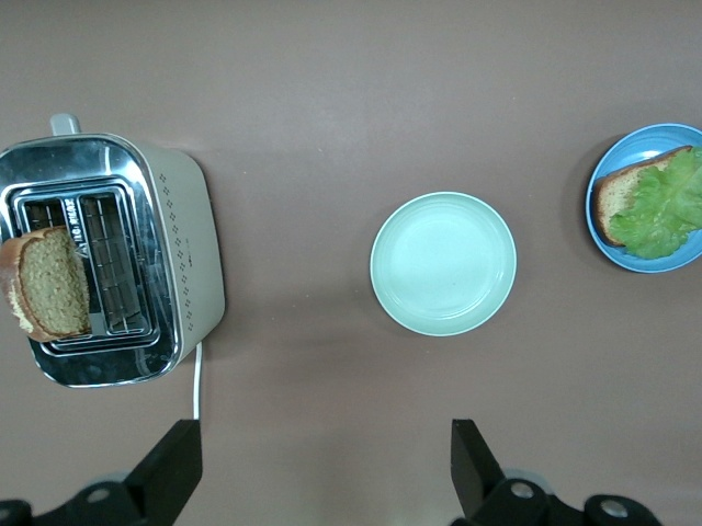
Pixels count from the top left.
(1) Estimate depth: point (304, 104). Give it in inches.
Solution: Approx. 22.0 inches.
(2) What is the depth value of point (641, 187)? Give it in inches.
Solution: Approx. 21.8 inches.
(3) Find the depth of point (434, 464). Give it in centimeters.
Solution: Approx. 65.0 centimeters.
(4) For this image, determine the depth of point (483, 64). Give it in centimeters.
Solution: Approx. 55.4 centimeters.
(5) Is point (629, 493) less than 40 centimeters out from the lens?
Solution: No.
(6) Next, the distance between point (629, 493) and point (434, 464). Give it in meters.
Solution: Approx. 0.314 meters.
